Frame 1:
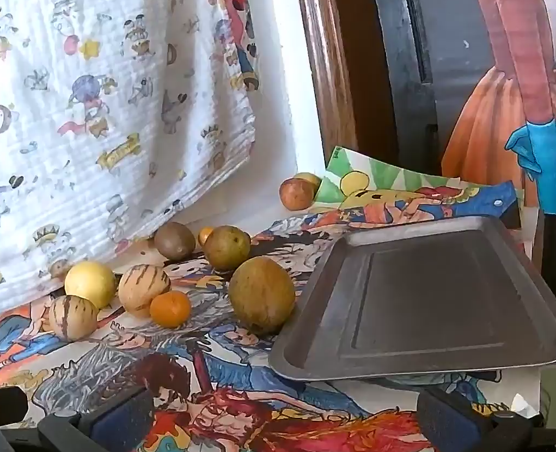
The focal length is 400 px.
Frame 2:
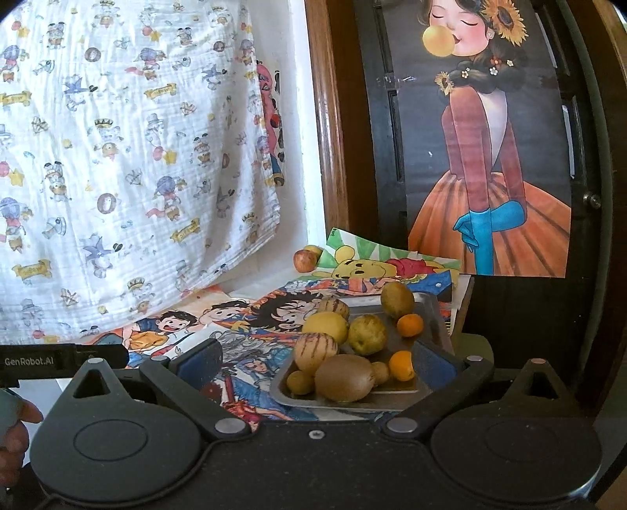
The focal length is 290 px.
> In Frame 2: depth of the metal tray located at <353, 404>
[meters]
0.253
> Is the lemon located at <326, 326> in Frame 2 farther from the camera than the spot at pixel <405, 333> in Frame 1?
yes
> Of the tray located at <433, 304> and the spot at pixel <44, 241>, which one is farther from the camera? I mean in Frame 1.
spot at pixel <44, 241>
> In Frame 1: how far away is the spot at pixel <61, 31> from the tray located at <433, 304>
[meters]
0.505
